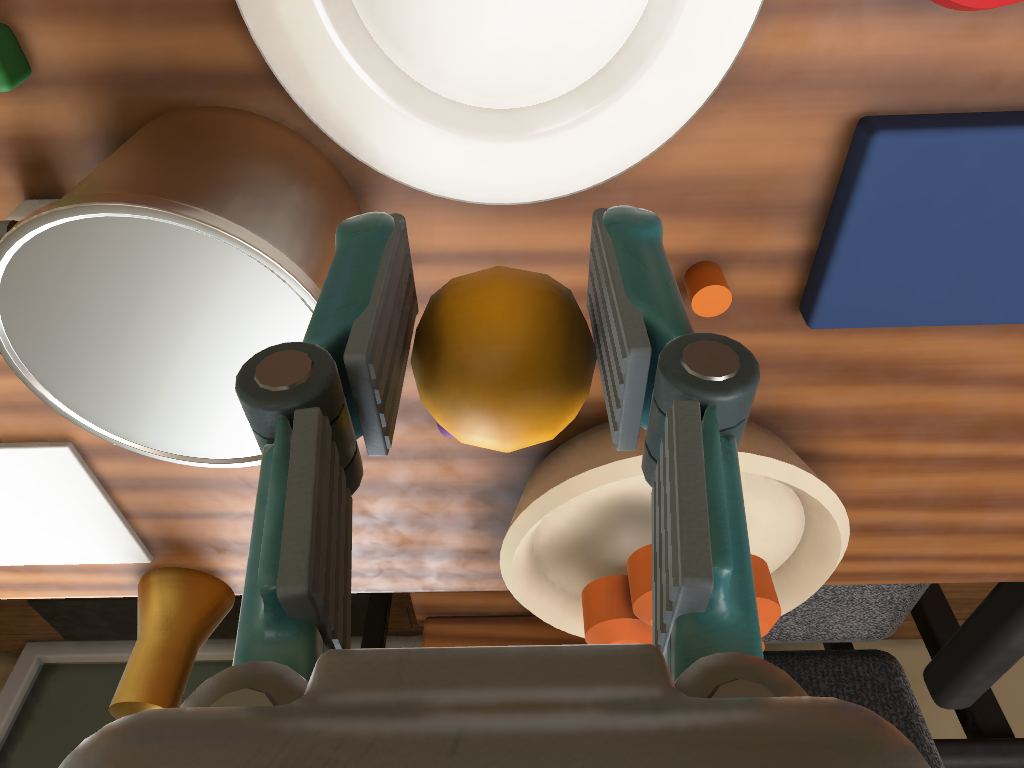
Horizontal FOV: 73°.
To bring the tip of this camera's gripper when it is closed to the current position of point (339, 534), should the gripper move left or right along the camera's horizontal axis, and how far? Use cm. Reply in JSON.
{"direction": "left", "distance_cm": 2.2}

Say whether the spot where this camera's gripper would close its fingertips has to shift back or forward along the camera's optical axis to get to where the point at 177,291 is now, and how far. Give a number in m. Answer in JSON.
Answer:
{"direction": "forward", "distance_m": 0.187}

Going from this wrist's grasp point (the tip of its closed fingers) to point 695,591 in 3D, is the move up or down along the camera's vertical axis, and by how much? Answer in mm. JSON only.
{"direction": "down", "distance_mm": 40}

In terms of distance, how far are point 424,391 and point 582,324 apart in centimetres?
3.3

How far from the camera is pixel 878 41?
0.367 meters

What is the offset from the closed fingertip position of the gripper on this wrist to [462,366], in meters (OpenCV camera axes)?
(-0.007, 0.013, -0.012)

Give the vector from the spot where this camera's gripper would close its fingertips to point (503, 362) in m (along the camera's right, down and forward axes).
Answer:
(0.001, 0.012, -0.013)

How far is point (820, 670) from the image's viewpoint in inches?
46.85

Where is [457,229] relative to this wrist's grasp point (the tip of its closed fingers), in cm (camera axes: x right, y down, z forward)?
(-3.3, -8.4, 31.0)

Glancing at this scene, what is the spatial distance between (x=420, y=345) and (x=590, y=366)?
33mm

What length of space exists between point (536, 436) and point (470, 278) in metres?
0.033

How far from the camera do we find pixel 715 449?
0.299 ft

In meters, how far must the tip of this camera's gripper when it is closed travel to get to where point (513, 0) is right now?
0.278

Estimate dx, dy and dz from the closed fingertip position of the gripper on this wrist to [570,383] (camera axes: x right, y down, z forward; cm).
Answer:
(1.3, 1.6, -0.7)

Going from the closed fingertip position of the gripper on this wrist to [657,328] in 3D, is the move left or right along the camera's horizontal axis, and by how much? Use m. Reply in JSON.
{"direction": "right", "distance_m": 0.026}

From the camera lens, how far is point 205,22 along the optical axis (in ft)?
1.182

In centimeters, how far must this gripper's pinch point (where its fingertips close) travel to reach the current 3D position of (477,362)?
1.8

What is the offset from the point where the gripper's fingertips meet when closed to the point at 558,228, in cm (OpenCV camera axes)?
(3.2, -8.4, 30.9)

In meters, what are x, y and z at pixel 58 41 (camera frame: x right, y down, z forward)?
(-0.241, -0.182, 0.367)

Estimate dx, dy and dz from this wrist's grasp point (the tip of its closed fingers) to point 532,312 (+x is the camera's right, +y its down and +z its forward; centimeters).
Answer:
(0.6, 0.3, -1.0)
